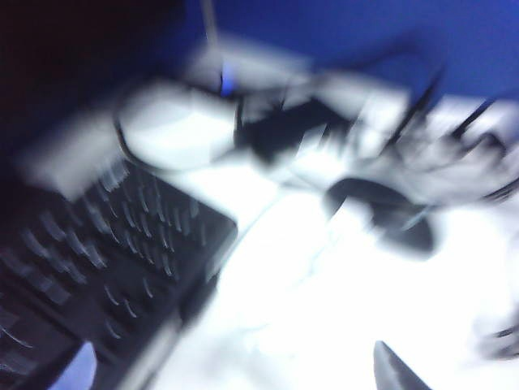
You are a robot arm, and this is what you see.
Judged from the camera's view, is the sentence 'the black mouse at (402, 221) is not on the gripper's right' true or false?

false

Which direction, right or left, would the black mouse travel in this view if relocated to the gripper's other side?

left

